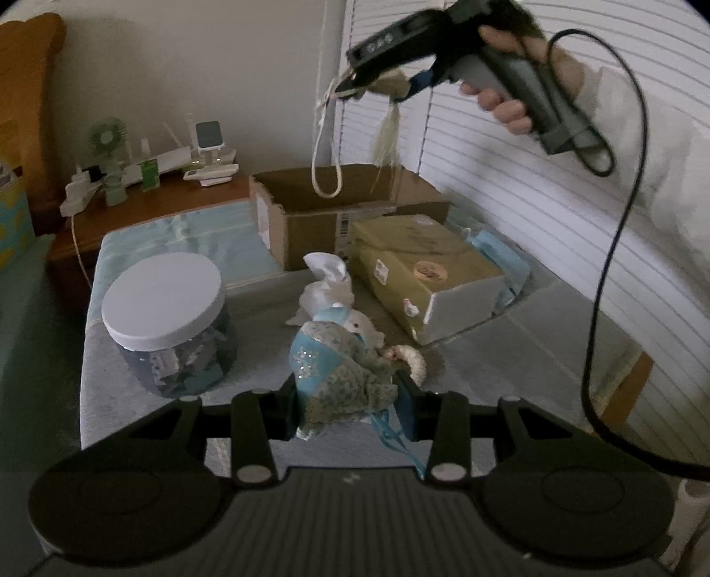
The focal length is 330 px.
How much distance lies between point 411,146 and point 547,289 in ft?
1.359

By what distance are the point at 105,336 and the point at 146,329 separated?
0.127 m

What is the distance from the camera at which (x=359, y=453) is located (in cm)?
20.2

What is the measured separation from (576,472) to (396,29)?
10.15 inches

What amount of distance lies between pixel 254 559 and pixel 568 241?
1.603ft

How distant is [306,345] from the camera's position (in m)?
0.131

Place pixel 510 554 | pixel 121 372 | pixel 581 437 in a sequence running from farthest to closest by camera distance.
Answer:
1. pixel 121 372
2. pixel 581 437
3. pixel 510 554

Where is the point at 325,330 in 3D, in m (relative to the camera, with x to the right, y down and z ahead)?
(-0.011, 0.014, 0.136)

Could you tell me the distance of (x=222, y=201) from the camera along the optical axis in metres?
0.615

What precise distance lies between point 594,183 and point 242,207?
0.496 metres

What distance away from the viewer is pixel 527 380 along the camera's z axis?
25.5 cm

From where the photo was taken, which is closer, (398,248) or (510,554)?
(510,554)

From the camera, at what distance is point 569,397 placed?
0.786 feet

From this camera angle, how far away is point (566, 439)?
0.208 feet

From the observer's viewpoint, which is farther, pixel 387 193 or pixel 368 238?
pixel 387 193

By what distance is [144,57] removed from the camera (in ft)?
1.893

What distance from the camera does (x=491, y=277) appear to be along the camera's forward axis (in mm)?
270

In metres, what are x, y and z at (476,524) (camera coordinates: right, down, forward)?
(0.021, 0.038, 0.043)

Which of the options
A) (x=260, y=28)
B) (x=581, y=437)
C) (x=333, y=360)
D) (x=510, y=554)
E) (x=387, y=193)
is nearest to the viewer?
(x=510, y=554)

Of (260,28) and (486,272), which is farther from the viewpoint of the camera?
(260,28)

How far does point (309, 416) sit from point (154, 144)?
3.159 feet

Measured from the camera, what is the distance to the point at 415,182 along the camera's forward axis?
445 millimetres

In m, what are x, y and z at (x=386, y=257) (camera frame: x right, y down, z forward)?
(0.031, -0.036, 0.287)
